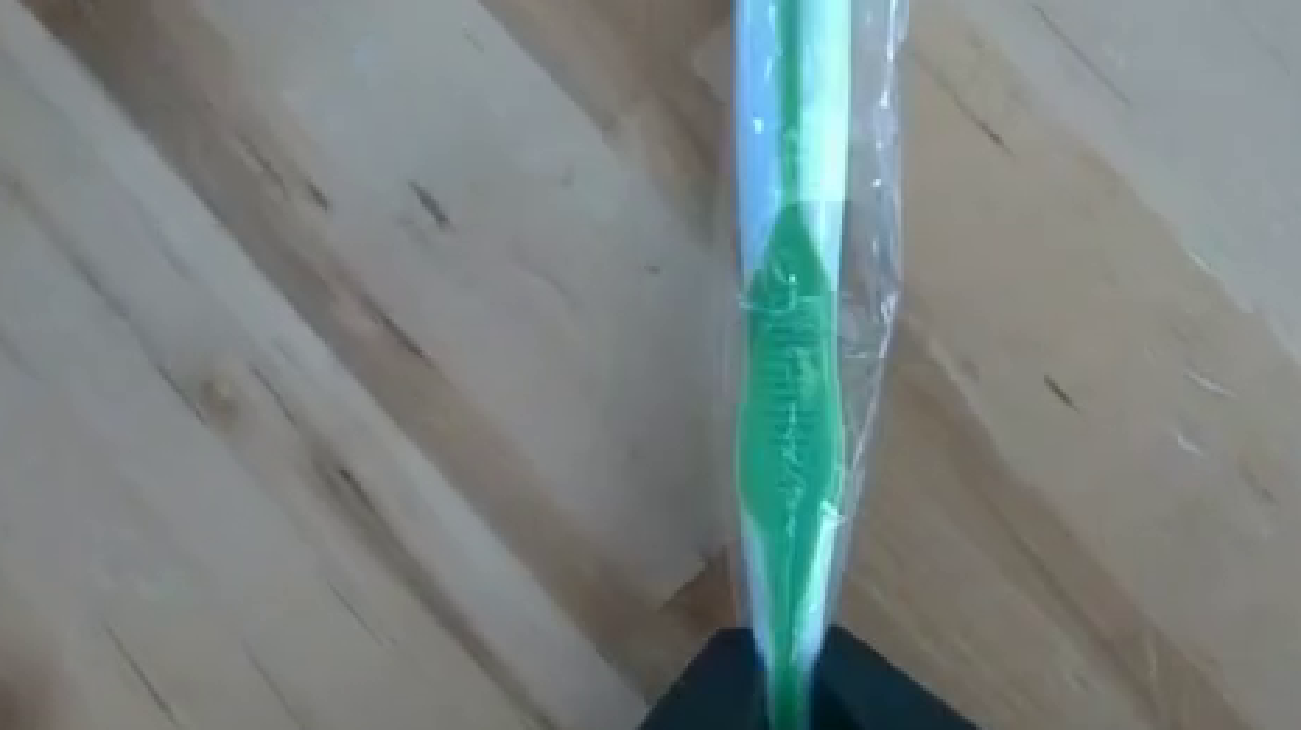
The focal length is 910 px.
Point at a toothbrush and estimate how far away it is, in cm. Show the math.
Position in the image: (781, 51)
Opposite edges: (737, 485), (843, 485)
Apparent size = 843 - 737 = 106 px
Physical size: about 1.2 cm
Depth = focal length * physical size / apparent size = 910 * 1.2 / 106 = 10.3 cm
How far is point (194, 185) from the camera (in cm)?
11.7
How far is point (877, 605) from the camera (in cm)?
11.1
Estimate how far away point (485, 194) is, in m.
0.12
